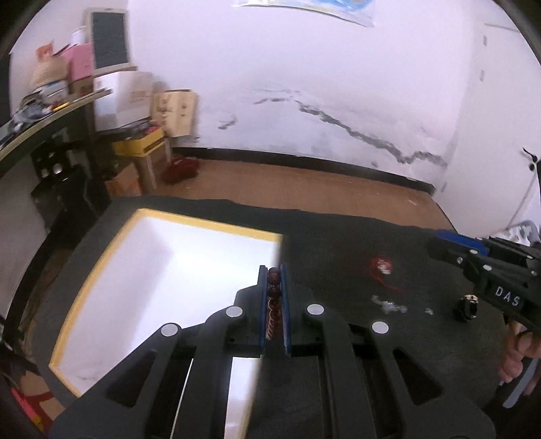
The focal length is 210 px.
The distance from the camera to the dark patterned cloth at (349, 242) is 445 mm.
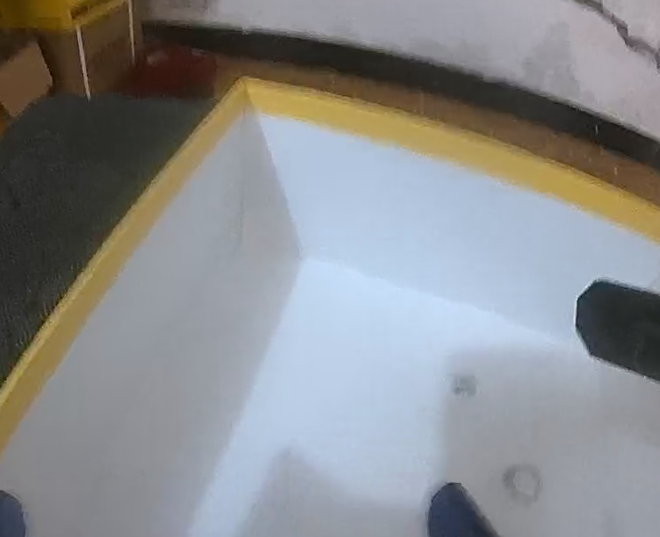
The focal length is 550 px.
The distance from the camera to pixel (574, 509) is 237 mm.
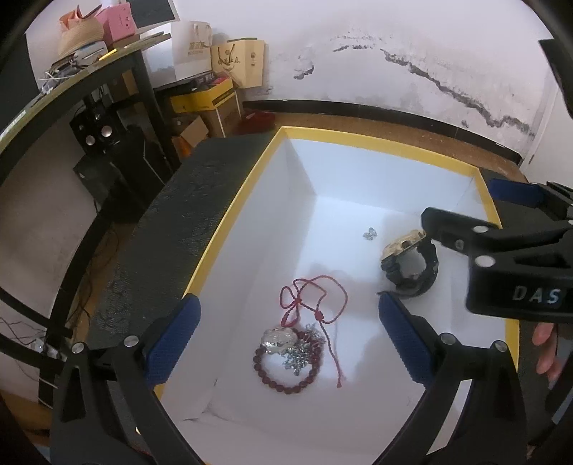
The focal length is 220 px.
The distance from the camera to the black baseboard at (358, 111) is 1315 mm.
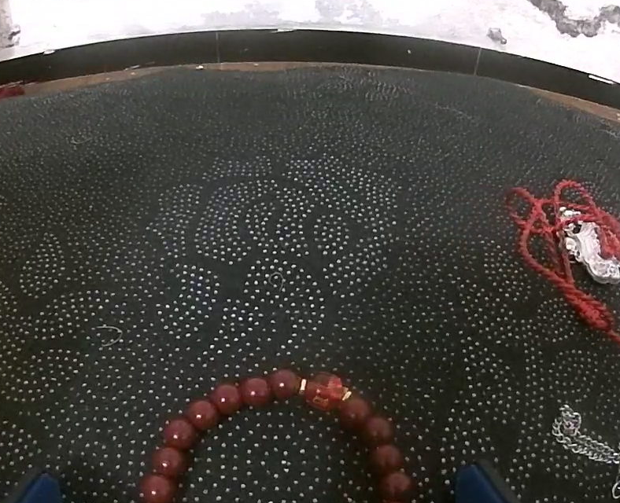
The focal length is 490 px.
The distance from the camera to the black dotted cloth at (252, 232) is 168 mm.
